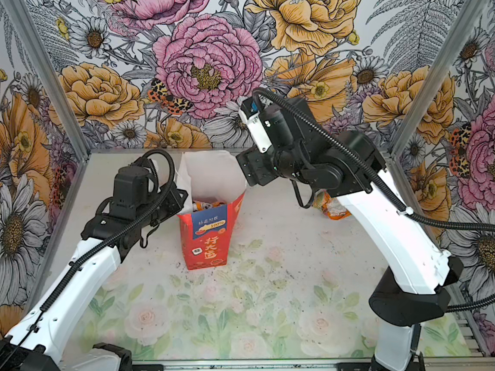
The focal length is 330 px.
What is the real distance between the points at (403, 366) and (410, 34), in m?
0.859
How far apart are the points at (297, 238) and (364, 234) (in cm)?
20.5
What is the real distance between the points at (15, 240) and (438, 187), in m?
1.258
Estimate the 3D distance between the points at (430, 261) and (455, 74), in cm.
77.6
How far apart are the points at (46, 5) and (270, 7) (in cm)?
60.2
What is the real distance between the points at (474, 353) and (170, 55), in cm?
114.7
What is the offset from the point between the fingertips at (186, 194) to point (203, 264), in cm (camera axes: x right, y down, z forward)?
3.5, 19.6, 9.8
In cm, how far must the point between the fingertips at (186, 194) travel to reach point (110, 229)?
26.8
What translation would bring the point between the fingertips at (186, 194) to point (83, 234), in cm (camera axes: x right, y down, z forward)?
-13.9, 5.4, -25.6
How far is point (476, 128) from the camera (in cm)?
87.9
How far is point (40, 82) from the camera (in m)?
0.994
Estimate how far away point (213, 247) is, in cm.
85.5
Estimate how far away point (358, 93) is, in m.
1.091
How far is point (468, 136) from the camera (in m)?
0.909
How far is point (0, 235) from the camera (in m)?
0.818
